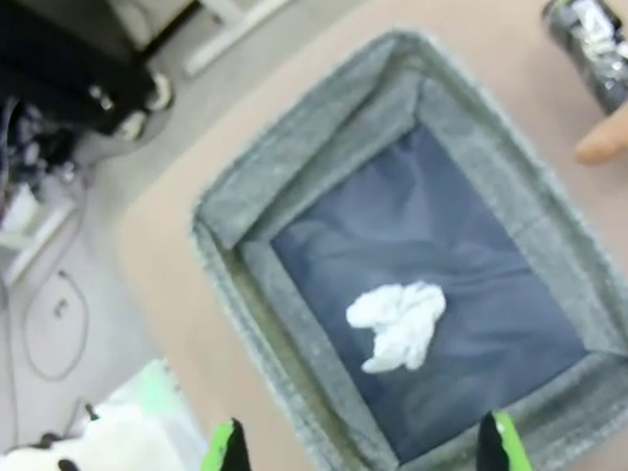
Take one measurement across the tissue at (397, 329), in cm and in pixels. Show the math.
Actual size ≈ 5.7 cm
Edge pixels: (394, 285), (400, 366)
Size in pixels = √((400 − 394)² + (366 − 285)²) = 81 px
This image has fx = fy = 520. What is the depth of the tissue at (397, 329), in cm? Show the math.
Distance from the camera = focal length × actual size / size in pixels = 520 × 5.7 / 81 = 36.6 cm
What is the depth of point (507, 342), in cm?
34.6
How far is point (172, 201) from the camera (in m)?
0.477
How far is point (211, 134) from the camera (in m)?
0.464
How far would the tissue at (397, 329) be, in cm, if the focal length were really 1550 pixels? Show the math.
Distance from the camera = focal length × actual size / size in pixels = 1550 × 5.7 / 81 = 109.1 cm
